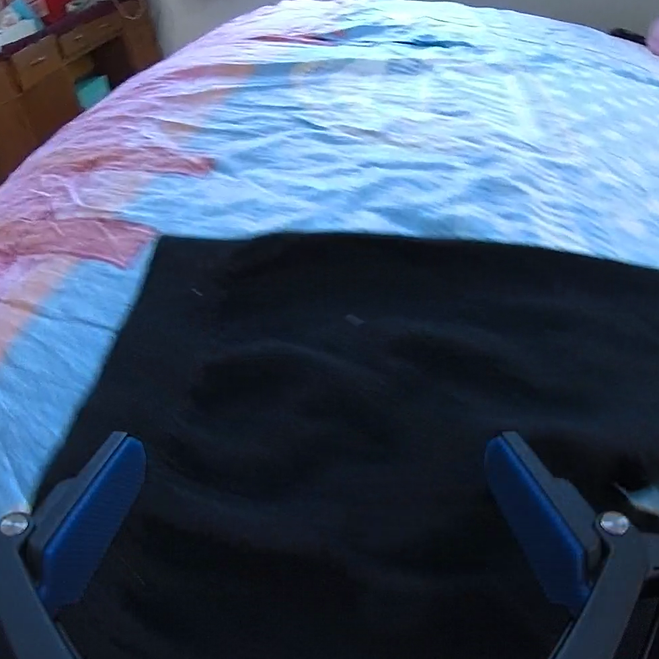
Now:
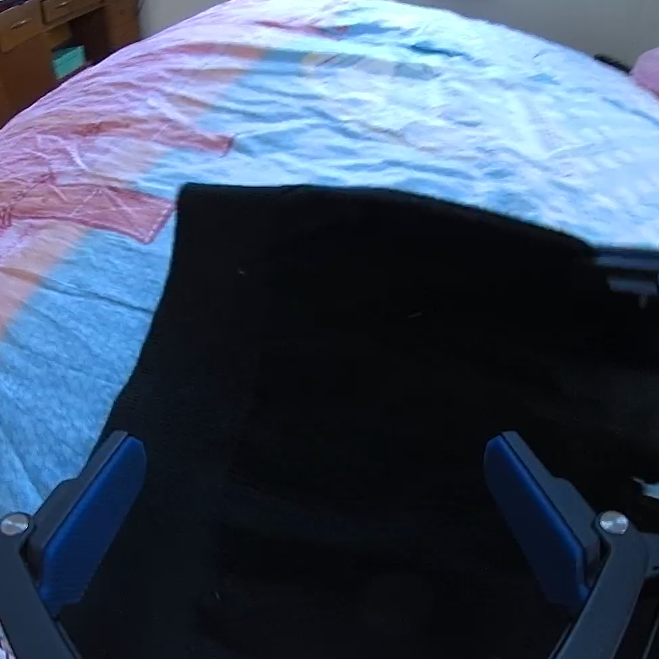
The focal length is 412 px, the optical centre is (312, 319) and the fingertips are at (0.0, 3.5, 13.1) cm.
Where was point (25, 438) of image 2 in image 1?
[13, 442]
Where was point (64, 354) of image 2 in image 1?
[48, 371]
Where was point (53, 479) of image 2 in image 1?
[32, 477]
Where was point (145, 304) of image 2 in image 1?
[115, 324]
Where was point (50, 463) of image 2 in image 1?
[30, 463]
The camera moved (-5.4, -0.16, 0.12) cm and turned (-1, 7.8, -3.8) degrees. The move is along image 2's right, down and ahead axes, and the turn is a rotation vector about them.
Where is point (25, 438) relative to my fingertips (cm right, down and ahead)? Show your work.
In image 1: (13, 442)
Lens distortion: too large to triangulate
Depth ≈ 14.2 cm
Right of the camera ≈ -12.5 cm
Down from the camera ≈ 5.2 cm
Offset = (right, down, depth) − fingertips = (-12.5, 5.2, 14.2) − (0.0, 3.5, 13.1) = (-12.5, 1.7, 1.1) cm
Would the fingertips close on that exact spot? no
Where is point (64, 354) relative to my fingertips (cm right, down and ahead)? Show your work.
In image 1: (48, 371)
Lens distortion: too large to triangulate
Depth ≈ 17.1 cm
Right of the camera ≈ -11.9 cm
Down from the camera ≈ 1.7 cm
Offset = (right, down, depth) − fingertips = (-11.9, 1.7, 17.1) − (0.0, 3.5, 13.1) = (-11.9, -1.8, 4.0) cm
Would the fingertips close on that exact spot? no
